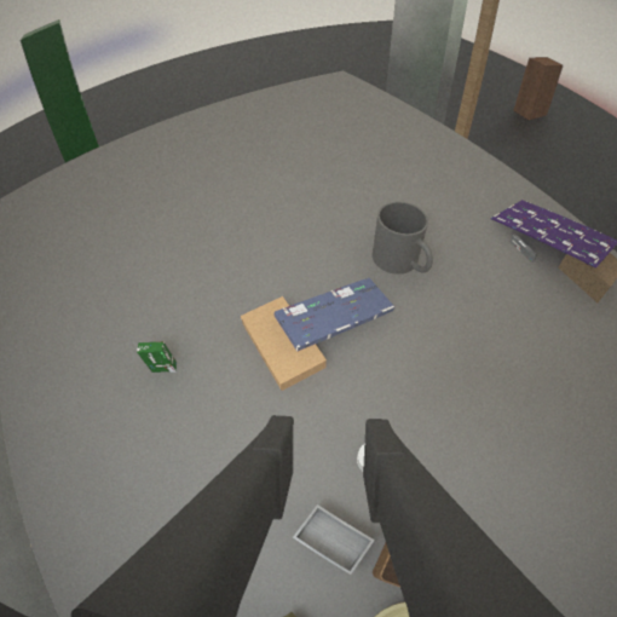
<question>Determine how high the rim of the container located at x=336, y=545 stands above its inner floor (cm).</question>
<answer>4</answer>
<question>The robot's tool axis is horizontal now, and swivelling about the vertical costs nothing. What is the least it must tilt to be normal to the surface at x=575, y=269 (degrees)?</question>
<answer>0</answer>
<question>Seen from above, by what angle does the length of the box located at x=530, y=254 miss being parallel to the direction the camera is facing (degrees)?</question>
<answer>25</answer>
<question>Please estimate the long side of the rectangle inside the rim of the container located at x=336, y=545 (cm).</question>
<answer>7</answer>
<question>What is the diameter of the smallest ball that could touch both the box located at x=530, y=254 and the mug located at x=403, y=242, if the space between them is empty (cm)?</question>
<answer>20</answer>
